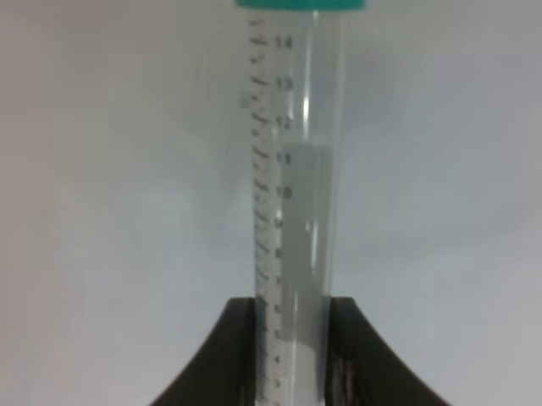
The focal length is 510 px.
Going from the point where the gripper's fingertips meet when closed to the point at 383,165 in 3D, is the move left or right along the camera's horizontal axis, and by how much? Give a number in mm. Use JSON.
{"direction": "right", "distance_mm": 37}

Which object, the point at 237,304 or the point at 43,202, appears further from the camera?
the point at 43,202

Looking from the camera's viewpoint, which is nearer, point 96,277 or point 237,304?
point 237,304

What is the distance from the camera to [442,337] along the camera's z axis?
0.681 feet

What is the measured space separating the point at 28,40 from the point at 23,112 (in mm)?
24

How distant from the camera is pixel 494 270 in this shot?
0.200 meters

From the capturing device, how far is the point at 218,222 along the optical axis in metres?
0.192

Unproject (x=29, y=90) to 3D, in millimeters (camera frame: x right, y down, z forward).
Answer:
(-82, -38, 175)

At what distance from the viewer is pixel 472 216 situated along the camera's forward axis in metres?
0.193

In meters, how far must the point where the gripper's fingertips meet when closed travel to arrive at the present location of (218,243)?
0.079

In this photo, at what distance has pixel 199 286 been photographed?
0.654 ft

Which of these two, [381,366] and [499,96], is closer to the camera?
[381,366]

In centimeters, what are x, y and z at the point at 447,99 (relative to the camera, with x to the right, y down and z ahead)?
(6.0, -3.6, 17.9)

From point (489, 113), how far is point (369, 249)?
6.4 cm

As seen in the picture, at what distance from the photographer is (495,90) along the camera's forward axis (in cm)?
17.9

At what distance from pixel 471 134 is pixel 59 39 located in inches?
5.65

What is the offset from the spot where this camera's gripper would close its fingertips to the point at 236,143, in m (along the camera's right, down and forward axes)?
(-0.015, -0.051, 0.062)

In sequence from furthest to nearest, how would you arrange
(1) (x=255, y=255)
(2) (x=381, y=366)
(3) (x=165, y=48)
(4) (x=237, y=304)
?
(1) (x=255, y=255), (3) (x=165, y=48), (4) (x=237, y=304), (2) (x=381, y=366)

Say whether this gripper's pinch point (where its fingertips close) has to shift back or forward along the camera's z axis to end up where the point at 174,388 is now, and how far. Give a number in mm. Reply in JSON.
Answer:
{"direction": "back", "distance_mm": 37}

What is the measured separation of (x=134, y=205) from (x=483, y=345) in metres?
0.148

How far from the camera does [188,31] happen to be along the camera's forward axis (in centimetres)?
17.0

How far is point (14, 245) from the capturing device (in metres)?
0.193

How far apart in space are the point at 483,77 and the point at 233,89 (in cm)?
8.5

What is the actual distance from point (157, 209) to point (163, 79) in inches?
1.84

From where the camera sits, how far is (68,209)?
0.189 metres

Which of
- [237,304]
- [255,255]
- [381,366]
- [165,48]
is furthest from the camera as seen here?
[255,255]

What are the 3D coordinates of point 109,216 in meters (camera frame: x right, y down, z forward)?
(-0.060, 0.005, 0.190)
